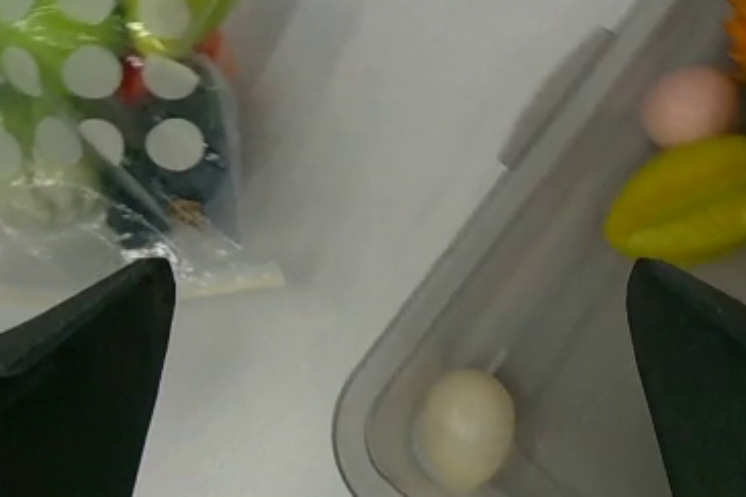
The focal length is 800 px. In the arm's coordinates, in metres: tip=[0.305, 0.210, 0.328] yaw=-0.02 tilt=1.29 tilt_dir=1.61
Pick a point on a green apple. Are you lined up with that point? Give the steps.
Green apple: pixel (45, 23)
Spot straight below the gripper: (512, 432)
Gap right in the image ≈ -0.224 m
Gap up in the image ≈ 0.199 m
Image right, in the arm's axes = (cos(yaw), sin(yaw)) = (cos(-0.02), sin(-0.02)) = (1.000, -0.020)
Image up, in the arm's axes = (-sin(yaw), cos(yaw)) = (0.020, 1.000)
Move = gap right * image right + gap up * image up = -0.224 * (1.000, -0.020) + 0.199 * (0.020, 1.000) = (-0.220, 0.203) m
New position = tip + move = (0.305, 0.210) + (-0.220, 0.203) = (0.085, 0.413) m
Distance to move = sqrt((-0.220)^2 + 0.203^2) = 0.299 m
Lined up (within 0.02 m)? 0.299 >= 0.02, so no
